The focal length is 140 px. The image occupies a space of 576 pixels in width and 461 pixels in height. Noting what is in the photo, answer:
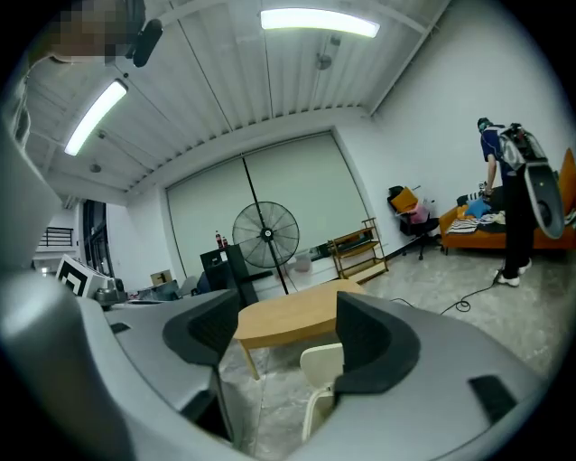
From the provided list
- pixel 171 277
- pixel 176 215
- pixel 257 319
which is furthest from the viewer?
pixel 176 215

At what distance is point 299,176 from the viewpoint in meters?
2.217

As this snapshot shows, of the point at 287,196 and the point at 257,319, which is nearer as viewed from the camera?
the point at 257,319

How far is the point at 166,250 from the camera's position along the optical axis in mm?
1928

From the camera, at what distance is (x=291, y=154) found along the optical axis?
2.232 m

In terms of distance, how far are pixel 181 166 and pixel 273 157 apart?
5.561 feet

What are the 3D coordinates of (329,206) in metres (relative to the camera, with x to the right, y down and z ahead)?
(0.686, -0.398, 2.204)

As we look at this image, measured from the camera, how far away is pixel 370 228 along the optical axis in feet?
5.728

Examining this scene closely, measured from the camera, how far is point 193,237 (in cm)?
217.3

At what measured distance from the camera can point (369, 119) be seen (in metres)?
2.050

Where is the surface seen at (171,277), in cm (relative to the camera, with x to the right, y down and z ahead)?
(-204.5, 85.2, 190.9)

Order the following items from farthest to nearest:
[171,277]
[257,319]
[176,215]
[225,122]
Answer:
[176,215]
[171,277]
[225,122]
[257,319]

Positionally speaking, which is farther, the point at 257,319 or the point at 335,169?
the point at 335,169

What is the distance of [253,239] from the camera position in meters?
1.579

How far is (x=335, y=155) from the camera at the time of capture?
223.5cm

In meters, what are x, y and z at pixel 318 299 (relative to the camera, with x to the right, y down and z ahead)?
(0.220, 0.504, 0.925)

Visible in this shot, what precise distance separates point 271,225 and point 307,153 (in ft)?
5.181

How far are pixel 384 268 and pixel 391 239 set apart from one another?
62.1 cm

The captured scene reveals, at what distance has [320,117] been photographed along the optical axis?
201.1cm

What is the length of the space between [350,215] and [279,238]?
1.368 metres

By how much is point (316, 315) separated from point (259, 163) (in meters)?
2.350

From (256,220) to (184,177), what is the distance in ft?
6.377

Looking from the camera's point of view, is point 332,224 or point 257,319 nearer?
point 257,319
